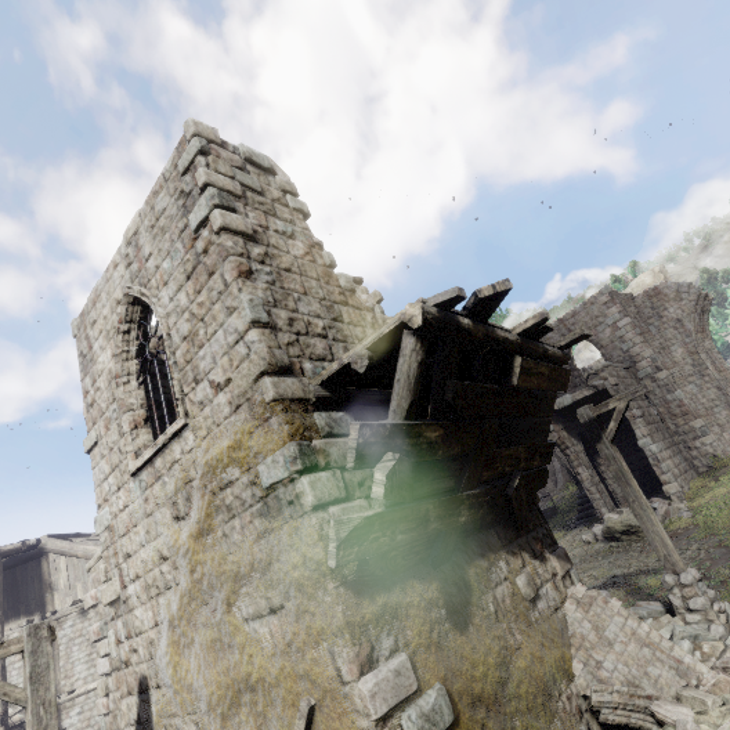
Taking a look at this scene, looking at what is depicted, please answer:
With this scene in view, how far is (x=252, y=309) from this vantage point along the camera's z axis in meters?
5.94

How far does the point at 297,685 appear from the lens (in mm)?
4719

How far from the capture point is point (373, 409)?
22.0ft

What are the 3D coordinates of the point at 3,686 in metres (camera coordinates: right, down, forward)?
(-4.45, 3.96, 5.38)

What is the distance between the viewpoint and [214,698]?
5688 millimetres

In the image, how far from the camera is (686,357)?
2257 cm

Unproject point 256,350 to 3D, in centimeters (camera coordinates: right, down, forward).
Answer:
(-140, -18, 571)

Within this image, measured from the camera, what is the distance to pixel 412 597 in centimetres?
521

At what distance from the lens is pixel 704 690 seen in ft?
20.3

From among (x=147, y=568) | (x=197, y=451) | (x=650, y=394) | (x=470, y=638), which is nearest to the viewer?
(x=470, y=638)

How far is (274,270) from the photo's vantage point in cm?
683

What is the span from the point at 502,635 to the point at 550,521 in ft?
109

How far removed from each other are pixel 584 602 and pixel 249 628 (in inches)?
229

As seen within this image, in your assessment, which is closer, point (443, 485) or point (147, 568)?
point (443, 485)

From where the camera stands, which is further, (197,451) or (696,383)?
(696,383)

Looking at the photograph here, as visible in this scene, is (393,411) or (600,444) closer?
(393,411)

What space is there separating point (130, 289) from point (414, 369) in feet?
20.4

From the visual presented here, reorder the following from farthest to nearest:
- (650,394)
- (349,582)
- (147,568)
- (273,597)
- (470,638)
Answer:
(650,394), (147,568), (470,638), (273,597), (349,582)

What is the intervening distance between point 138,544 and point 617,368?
72.5ft

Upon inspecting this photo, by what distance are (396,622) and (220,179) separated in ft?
22.0

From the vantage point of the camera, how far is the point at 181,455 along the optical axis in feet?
22.2

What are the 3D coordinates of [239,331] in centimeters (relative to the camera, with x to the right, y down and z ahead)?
(-169, -45, 599)

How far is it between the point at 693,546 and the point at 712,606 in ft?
19.5
